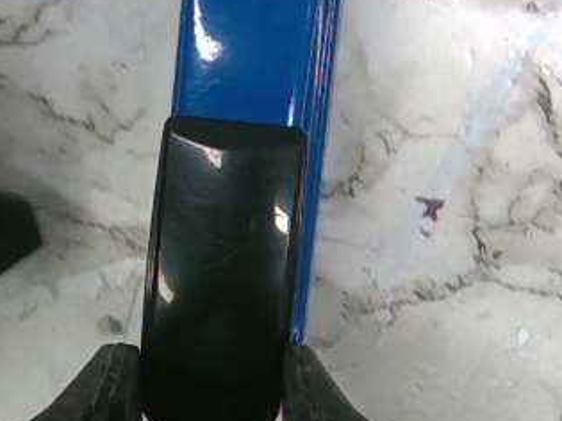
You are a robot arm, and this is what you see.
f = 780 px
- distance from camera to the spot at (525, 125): 175mm
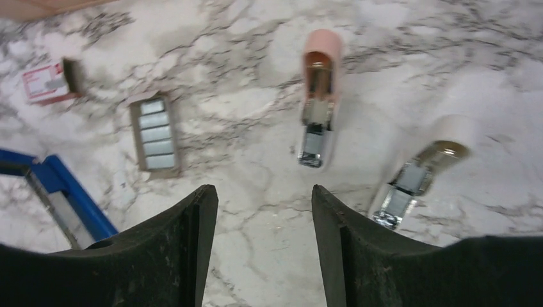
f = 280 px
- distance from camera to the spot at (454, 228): 207mm
